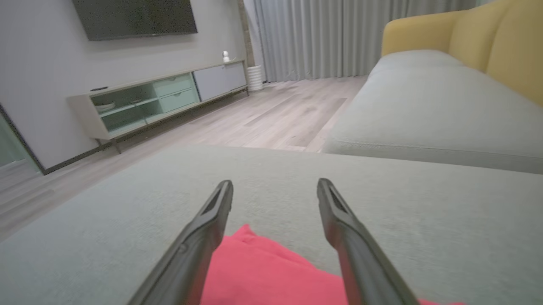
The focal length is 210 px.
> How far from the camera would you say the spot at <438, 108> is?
0.56 meters
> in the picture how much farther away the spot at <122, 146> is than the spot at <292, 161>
1.55 meters
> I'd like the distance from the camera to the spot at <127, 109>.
1.80 meters
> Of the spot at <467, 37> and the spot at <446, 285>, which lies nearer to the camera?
the spot at <446, 285>
